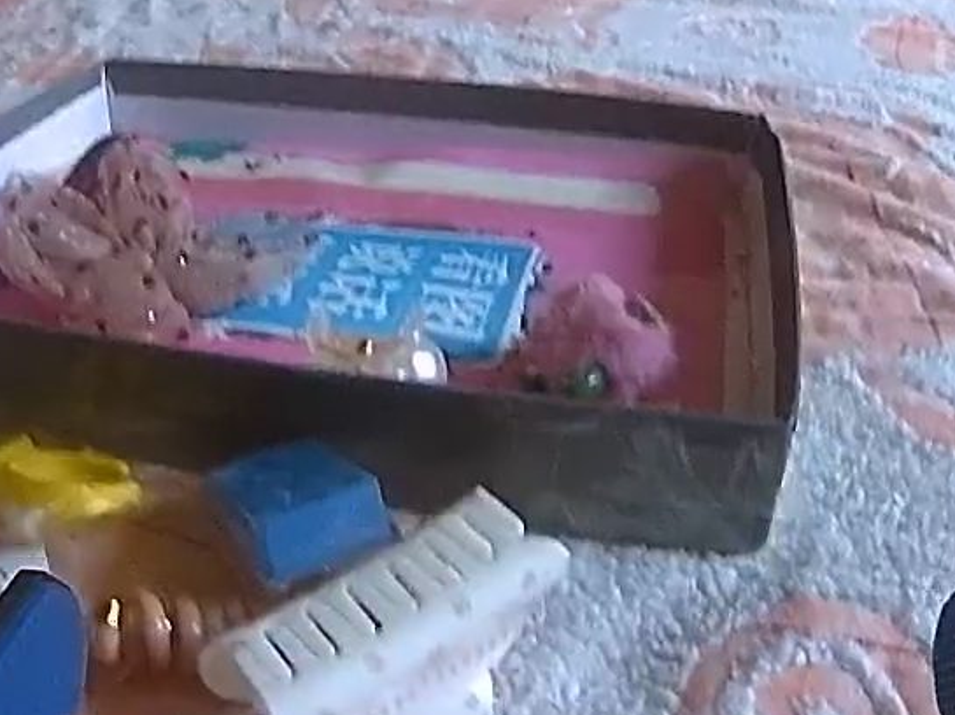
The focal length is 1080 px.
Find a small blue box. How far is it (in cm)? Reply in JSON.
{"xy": [300, 505], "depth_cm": 22.0}
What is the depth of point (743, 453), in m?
0.240
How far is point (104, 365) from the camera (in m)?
0.260
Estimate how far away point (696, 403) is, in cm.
31.1
